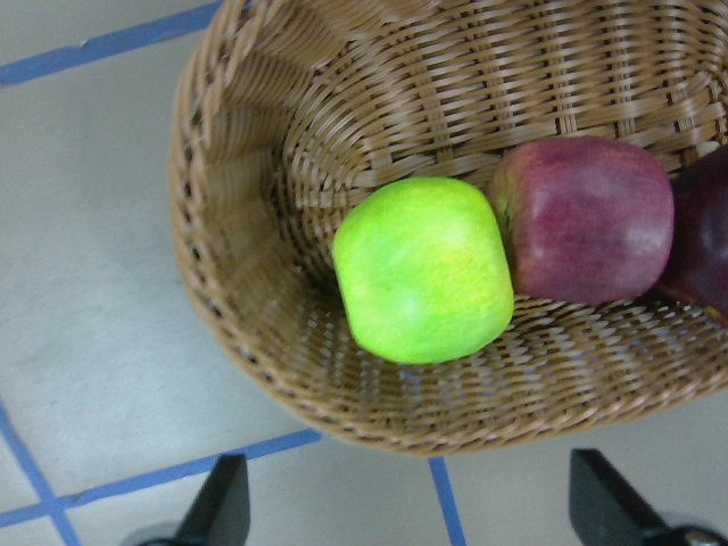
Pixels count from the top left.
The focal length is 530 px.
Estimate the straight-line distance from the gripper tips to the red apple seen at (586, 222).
121 millimeters
